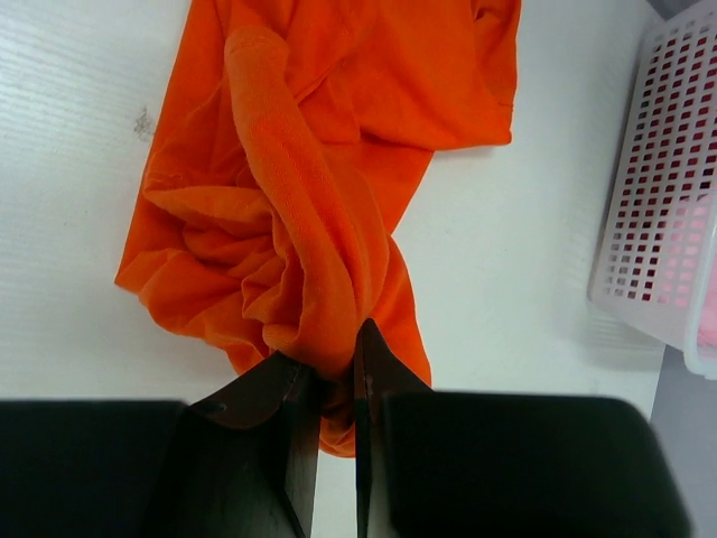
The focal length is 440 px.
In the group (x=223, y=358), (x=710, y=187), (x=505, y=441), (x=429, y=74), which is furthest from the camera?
(x=710, y=187)

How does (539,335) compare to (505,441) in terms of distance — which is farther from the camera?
(539,335)

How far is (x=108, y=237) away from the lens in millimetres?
200

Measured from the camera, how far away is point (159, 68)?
20.2 cm

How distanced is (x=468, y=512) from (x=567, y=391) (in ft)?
1.52

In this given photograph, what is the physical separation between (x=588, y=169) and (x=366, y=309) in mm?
359

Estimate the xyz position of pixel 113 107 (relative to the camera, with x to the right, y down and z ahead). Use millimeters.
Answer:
(-108, -76, 194)

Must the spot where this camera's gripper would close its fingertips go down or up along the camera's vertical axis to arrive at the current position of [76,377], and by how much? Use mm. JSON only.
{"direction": "down", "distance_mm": 30}

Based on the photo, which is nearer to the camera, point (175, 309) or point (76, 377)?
point (175, 309)

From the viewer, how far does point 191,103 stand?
0.21m

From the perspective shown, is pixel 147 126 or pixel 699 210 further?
pixel 699 210

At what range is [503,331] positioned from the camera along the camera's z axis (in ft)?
1.20

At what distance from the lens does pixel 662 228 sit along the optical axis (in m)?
0.37

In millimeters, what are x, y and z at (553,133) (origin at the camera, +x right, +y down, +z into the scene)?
(169, -120, 368)

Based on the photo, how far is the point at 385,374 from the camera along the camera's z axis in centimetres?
9.2

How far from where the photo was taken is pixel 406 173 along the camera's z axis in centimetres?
28.2

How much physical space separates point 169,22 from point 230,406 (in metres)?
0.20

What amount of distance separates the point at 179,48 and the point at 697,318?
38.8cm

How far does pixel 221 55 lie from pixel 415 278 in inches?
7.05

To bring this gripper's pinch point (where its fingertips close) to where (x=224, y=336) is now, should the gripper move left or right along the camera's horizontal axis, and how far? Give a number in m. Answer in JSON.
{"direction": "left", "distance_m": 0.042}

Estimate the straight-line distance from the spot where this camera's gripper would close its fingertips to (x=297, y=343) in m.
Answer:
0.04

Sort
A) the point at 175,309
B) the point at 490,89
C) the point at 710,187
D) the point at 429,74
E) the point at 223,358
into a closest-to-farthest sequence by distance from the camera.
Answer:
the point at 175,309
the point at 223,358
the point at 429,74
the point at 490,89
the point at 710,187

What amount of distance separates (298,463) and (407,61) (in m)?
0.24

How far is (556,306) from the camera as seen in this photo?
1.323 feet

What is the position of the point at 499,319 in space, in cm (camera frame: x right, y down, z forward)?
(12.0, 3.6, 36.0)

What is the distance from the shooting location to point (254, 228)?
0.572 feet

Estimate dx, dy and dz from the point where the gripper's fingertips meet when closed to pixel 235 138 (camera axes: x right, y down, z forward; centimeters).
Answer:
(-5.1, -8.3, 6.0)
